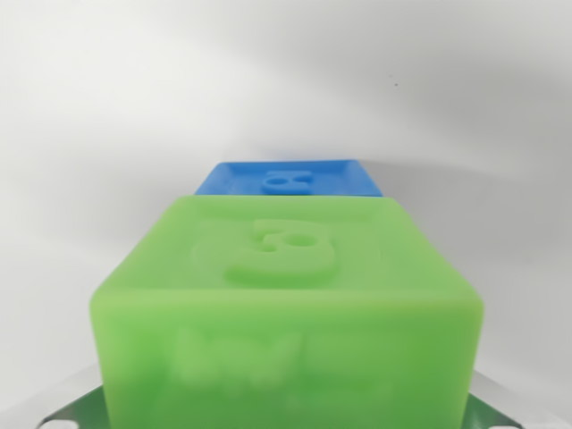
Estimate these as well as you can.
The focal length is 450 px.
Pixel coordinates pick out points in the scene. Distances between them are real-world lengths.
**How far is it from point x=511, y=197 over to point x=94, y=46?**
6.5 inches.

**What's the distance to point x=320, y=111 from the camera position?**
6.6 inches.

**From this vantage point, how far off is point x=239, y=347?**
2.9 inches.

**What's the camera depth reading for point x=517, y=378?**
7.8 inches.

**Work out how far point x=88, y=288 is from the camera's viewpoint.**
7.4 inches.

**what depth is point x=139, y=105 at**
6.6 inches.

**does the camera sit more than 4 inches from point x=94, y=46
Answer yes or no.**
Yes.

**Say the depth of point x=511, y=197.**
6.9 inches.

